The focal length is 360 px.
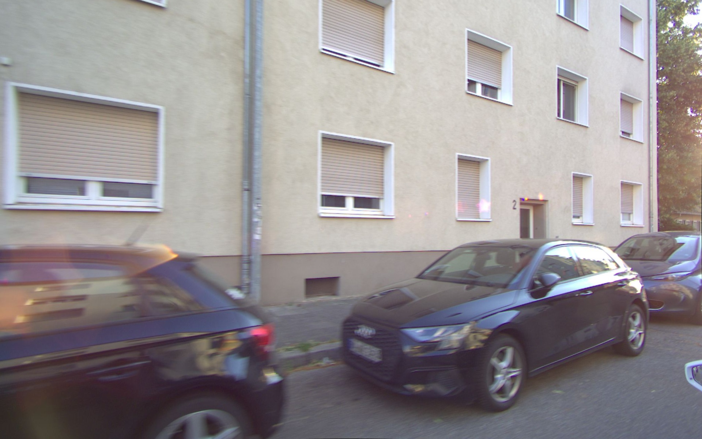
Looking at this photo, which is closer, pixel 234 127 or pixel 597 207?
pixel 234 127

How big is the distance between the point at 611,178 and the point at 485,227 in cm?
690

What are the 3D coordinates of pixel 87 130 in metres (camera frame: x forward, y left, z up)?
(5.35, 3.96, 1.31)

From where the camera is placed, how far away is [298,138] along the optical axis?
22.3 feet

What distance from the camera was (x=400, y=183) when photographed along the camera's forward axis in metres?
7.99

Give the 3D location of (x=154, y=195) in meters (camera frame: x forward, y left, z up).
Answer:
(5.83, 3.23, 0.41)

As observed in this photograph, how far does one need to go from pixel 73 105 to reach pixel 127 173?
45.3 inches

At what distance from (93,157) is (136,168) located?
0.57 metres

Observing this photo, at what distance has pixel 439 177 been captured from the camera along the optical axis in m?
8.57

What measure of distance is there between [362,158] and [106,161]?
4626 millimetres

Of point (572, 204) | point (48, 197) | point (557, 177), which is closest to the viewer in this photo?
point (48, 197)

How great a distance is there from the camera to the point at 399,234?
797cm

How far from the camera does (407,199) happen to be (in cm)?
812

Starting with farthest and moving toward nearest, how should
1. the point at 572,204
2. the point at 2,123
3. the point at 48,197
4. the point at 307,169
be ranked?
the point at 572,204 > the point at 307,169 > the point at 48,197 > the point at 2,123

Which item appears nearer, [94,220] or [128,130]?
[94,220]

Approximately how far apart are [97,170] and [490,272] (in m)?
5.96

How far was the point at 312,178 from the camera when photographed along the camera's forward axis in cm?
689

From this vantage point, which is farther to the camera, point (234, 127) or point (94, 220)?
point (234, 127)

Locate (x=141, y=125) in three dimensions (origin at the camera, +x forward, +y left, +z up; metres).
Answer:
(5.70, 3.36, 1.47)

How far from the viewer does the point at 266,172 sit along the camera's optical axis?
21.2 ft

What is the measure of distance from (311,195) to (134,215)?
2.92 meters

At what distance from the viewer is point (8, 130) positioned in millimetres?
4752

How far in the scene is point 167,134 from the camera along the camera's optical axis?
5.65 meters
